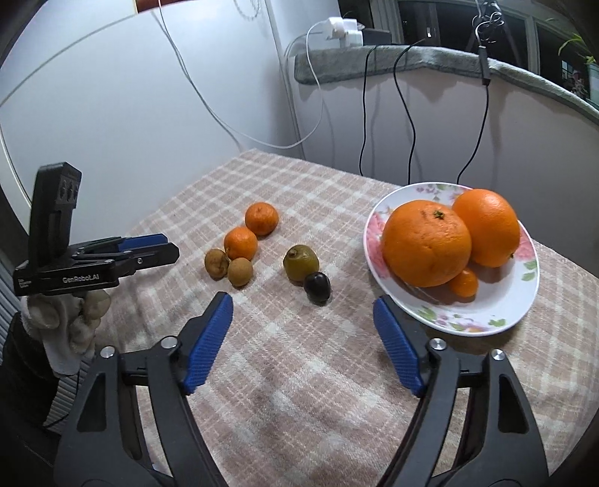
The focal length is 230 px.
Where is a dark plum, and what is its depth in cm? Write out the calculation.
Location: (317, 285)
Opposite edges: (306, 293), (330, 284)
Size in pixels = sqrt((330 - 306)**2 + (293 - 284)**2) = 26 px
True size ~ 2.1 cm
Depth = focal length * true size / size in pixels = 230 * 2.1 / 26 = 18.6 cm
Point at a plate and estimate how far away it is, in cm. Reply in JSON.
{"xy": [486, 314], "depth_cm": 12.4}
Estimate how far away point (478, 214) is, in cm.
14.6
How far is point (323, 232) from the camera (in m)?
0.251
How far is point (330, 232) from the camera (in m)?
0.248
